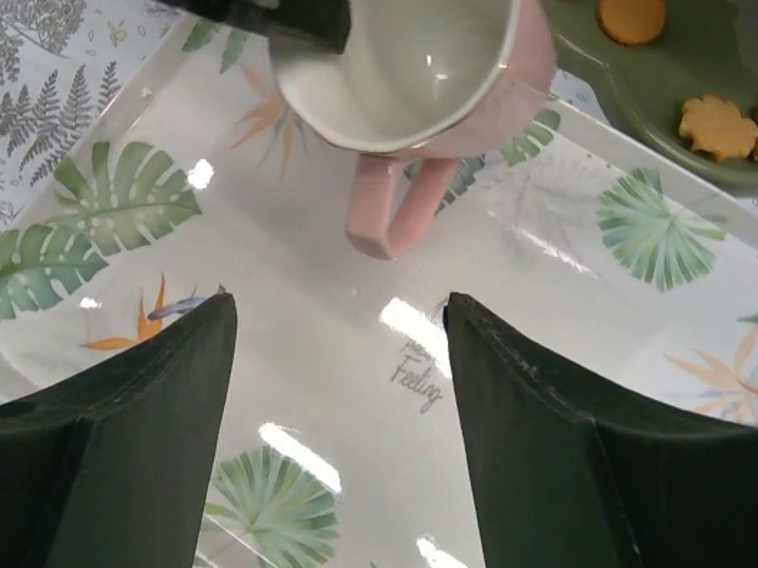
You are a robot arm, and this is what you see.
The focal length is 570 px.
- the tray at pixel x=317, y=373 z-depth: 0.30 meters
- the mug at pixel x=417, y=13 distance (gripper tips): 0.12 meters
